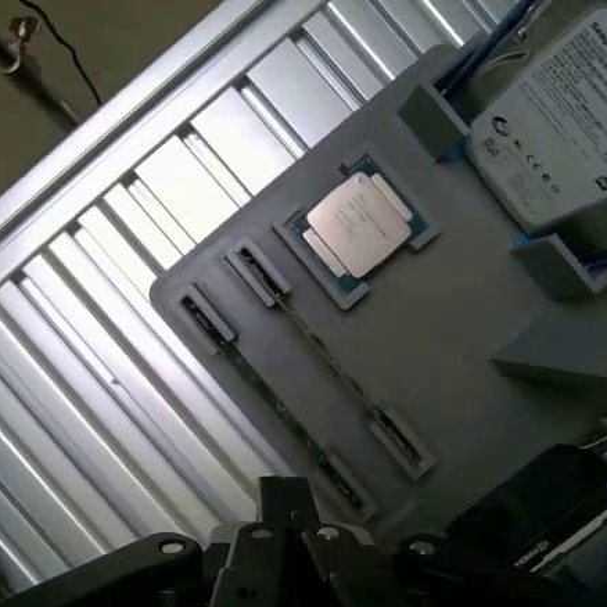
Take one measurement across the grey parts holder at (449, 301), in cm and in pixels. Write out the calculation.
Real size ≈ 17.0 cm
Edges: (269, 439), (518, 232)
Size in pixels = √((518 − 269)² + (439 − 232)²) = 324 px
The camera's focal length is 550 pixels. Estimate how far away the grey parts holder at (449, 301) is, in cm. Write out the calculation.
Depth = focal length × real size ÷ size in pixels = 550 × 17.0 ÷ 324 = 28.9 cm
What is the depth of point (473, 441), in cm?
28.5
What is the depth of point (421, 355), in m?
0.285
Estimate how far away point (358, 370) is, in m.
0.285
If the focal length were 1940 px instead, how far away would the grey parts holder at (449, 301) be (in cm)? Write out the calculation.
Depth = focal length × real size ÷ size in pixels = 1940 × 17.0 ÷ 324 = 101.8 cm
